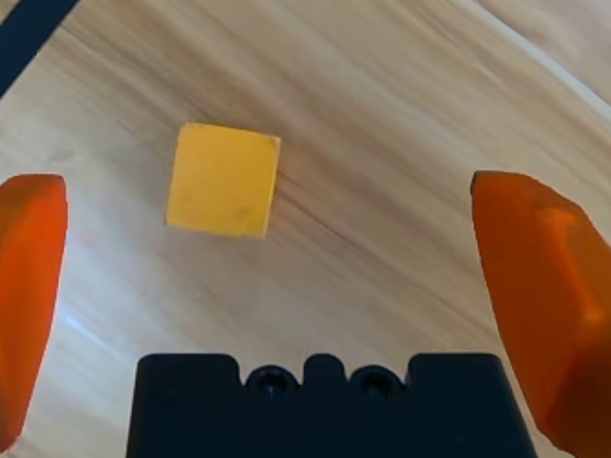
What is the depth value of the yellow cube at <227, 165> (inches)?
11.4 inches.
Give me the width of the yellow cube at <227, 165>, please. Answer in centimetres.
4.0 centimetres.
